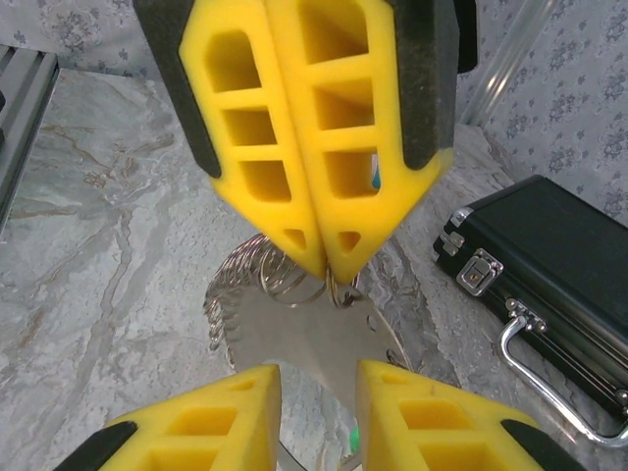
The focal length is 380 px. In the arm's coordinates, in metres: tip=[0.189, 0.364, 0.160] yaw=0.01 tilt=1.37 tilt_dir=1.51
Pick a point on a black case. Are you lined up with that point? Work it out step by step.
Black case: pixel (550, 245)
Spot straight below the gripper: (319, 381)
Offset right in the image ≈ 0.237 m
Offset up in the image ≈ 0.208 m
Image right, in the arm's axes = (cos(yaw), sin(yaw)) = (cos(0.01), sin(0.01)) = (1.000, 0.010)
Image up, in the arm's axes = (-sin(yaw), cos(yaw)) = (-0.010, 1.000)
Move = offset right × image right + offset up × image up = 0.237 × (1.000, 0.010) + 0.208 × (-0.010, 1.000) = (0.235, 0.210) m
New position = tip + move = (0.189, 0.364) + (0.235, 0.210) = (0.424, 0.574) m
Distance to move = √(0.235² + 0.210²) = 0.315 m
Lined up (within 0.02 m)? 0.315 ≥ 0.02, so no
